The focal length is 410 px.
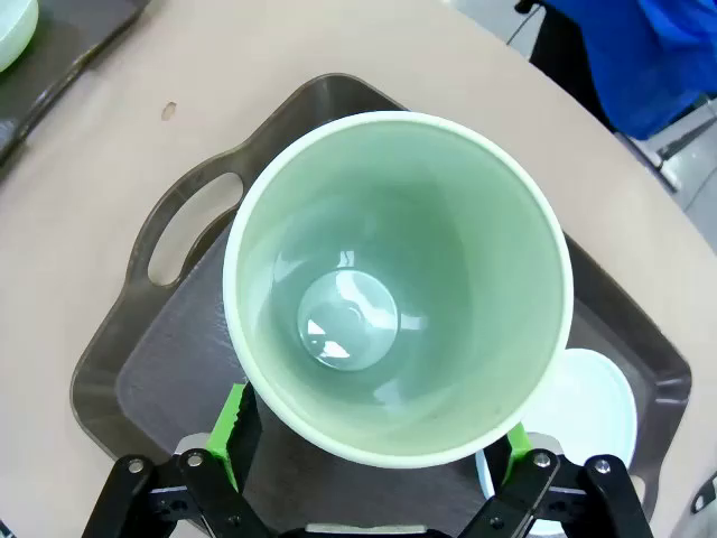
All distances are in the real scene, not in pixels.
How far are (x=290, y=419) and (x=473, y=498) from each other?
0.707 feet

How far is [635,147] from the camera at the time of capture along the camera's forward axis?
4.536 feet

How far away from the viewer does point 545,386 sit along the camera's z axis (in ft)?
0.308

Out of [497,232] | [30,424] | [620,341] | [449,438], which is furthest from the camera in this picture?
[620,341]

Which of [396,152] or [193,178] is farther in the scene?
[193,178]

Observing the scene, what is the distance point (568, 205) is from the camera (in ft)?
0.953

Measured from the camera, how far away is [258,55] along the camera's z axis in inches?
10.91

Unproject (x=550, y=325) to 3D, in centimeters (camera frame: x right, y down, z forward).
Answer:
(5.0, 1.3, 10.0)

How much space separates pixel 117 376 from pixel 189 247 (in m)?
0.098

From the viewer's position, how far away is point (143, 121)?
0.257m

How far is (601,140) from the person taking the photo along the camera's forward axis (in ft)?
1.010

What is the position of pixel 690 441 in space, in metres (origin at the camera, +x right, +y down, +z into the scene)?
(0.316, 0.158, 0.278)

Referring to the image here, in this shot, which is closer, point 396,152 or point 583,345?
point 396,152

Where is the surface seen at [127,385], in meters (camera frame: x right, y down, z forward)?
(-0.151, 0.069, 0.224)

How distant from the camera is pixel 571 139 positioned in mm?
302

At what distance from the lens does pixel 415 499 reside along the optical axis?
236mm

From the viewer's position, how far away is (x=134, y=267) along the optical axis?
0.699ft

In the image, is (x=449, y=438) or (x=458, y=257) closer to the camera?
(x=449, y=438)

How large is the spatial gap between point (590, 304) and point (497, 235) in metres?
0.203

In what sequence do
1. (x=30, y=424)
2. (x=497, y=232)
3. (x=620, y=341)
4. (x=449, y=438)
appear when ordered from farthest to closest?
1. (x=620, y=341)
2. (x=30, y=424)
3. (x=497, y=232)
4. (x=449, y=438)

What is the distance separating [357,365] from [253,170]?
0.139 meters

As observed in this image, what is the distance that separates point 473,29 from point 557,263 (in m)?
0.305

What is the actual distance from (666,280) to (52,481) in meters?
0.528
